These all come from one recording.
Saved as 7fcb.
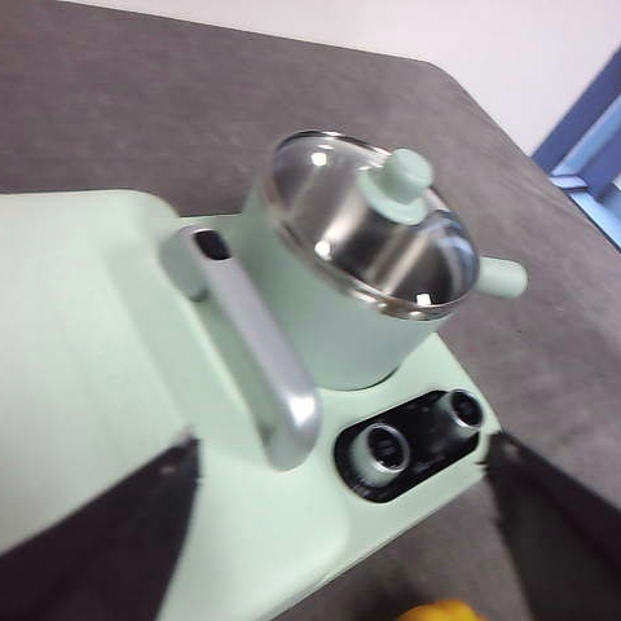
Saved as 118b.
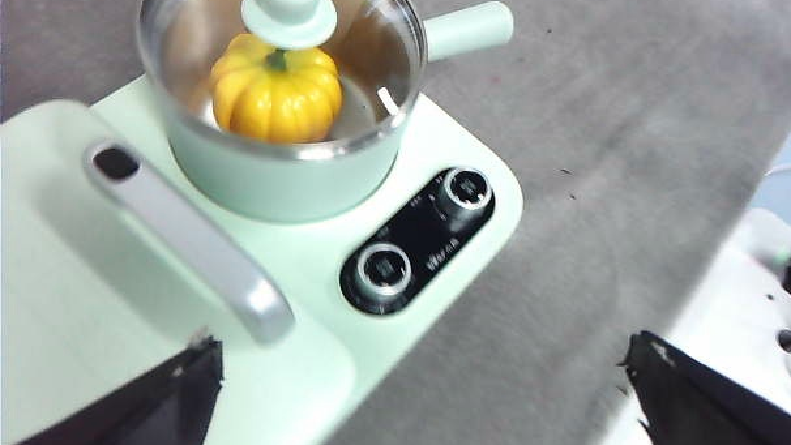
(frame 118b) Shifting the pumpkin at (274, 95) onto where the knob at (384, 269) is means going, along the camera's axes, 6.5 cm to the right, 10.4 cm down and 0.5 cm forward.
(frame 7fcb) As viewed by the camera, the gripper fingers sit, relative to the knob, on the left.
